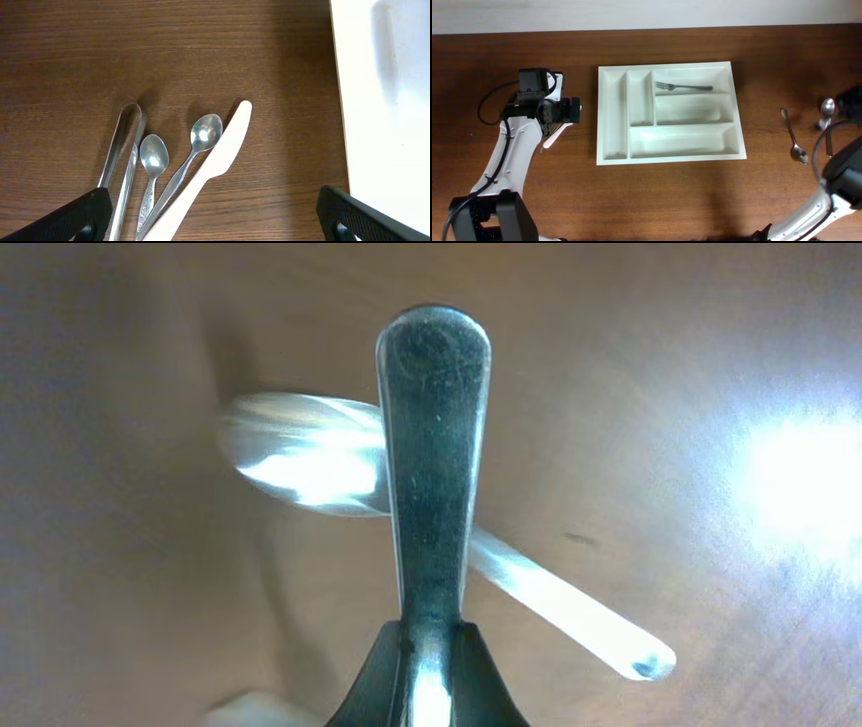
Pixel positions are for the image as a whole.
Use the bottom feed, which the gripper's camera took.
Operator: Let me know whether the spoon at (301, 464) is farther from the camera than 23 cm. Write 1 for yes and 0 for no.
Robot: 0
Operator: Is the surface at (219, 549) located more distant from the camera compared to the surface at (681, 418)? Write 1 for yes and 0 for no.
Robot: 1
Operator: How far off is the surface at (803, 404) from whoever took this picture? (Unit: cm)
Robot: 15.4 cm
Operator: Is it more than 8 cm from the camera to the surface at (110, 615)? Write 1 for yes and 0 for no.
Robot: 1
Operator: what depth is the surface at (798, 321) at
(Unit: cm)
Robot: 14.8 cm
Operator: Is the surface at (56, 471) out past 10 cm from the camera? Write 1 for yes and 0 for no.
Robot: 1
